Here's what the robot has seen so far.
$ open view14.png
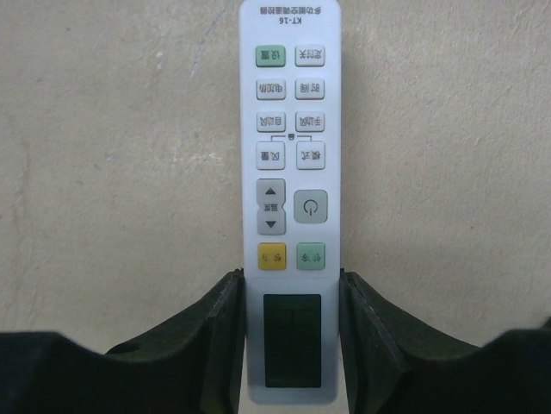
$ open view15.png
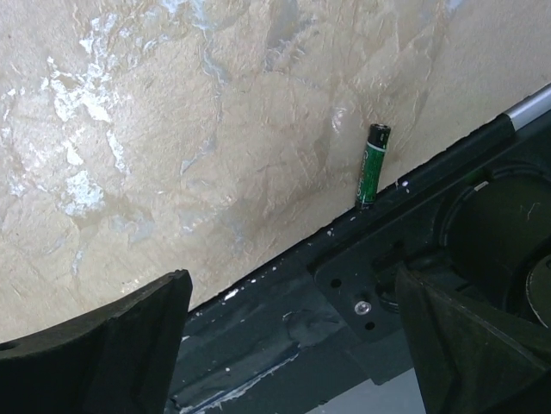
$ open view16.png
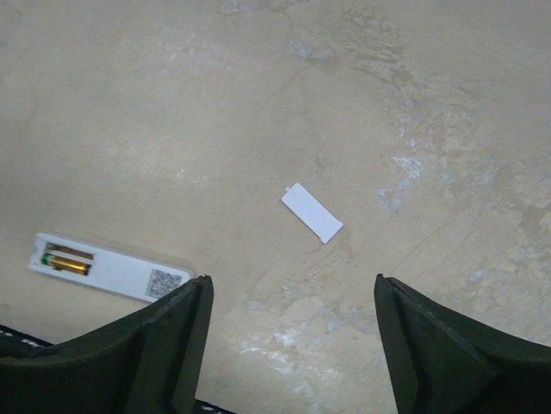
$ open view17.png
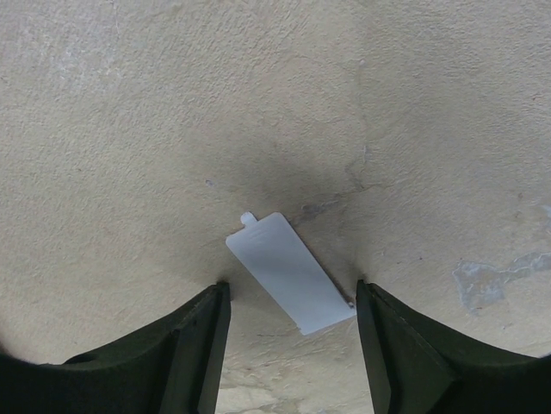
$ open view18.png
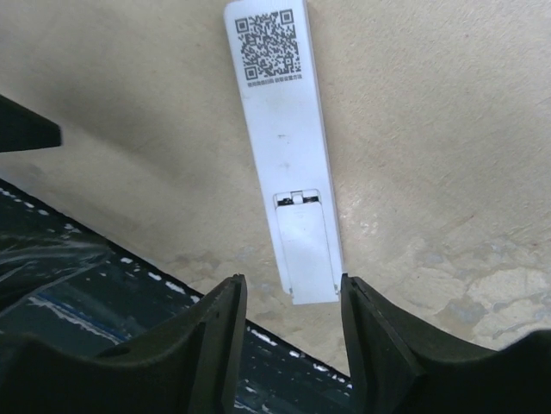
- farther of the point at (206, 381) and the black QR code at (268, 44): black QR code at (268, 44)
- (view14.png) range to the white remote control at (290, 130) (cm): 13
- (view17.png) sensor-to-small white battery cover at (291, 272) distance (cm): 14
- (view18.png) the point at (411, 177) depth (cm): 20
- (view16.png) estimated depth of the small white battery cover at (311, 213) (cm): 36
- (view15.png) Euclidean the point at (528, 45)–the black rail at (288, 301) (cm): 18
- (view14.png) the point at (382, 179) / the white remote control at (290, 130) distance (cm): 6
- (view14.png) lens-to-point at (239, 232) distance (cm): 17
